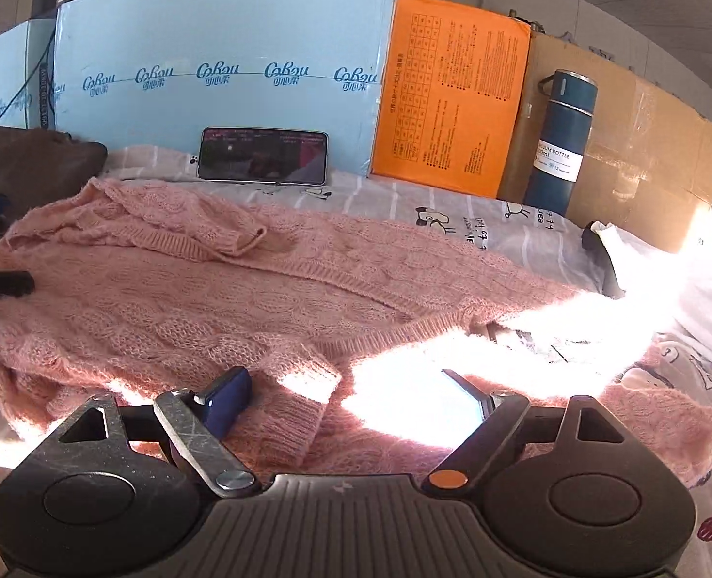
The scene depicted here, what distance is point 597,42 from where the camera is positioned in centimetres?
277.1

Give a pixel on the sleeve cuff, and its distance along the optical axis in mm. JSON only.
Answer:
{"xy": [294, 412], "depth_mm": 135}

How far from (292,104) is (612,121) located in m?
0.47

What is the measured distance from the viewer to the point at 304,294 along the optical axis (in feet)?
0.71

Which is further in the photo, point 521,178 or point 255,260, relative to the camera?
point 521,178

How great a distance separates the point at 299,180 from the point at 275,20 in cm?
21.6

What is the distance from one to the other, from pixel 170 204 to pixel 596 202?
22.90 inches

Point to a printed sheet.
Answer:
[450,208]

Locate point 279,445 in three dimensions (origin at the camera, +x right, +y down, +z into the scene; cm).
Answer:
(-2.7, 5.8, 12.3)

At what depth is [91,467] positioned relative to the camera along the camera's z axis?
0.05 metres

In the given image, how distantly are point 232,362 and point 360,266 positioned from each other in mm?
122

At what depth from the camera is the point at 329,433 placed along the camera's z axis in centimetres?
13.7

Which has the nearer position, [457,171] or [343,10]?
[343,10]

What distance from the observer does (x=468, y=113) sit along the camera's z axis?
461 mm

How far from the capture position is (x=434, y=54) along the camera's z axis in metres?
0.43

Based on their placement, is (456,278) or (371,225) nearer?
(456,278)

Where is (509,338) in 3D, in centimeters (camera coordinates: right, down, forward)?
(9.9, 3.2, 21.8)

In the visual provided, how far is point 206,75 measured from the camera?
0.37 m

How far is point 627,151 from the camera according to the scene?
41.7 cm
